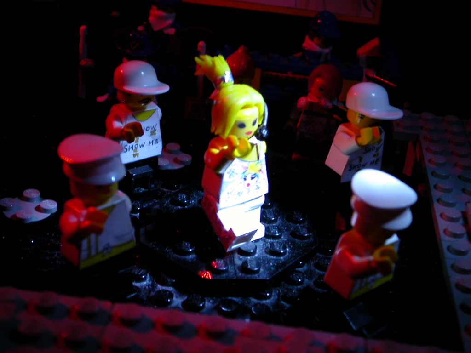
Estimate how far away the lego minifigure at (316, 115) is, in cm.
26.5
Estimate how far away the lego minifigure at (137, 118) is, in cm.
22.9
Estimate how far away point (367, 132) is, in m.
0.22
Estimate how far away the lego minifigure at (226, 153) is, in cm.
20.4
